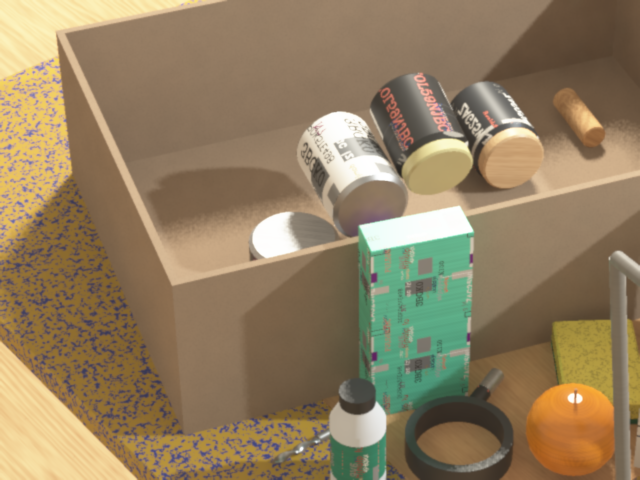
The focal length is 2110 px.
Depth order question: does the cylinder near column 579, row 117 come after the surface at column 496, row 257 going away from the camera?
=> Yes
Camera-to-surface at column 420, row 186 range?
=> About 1.94 meters.
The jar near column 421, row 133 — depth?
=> Its depth is about 1.91 meters.
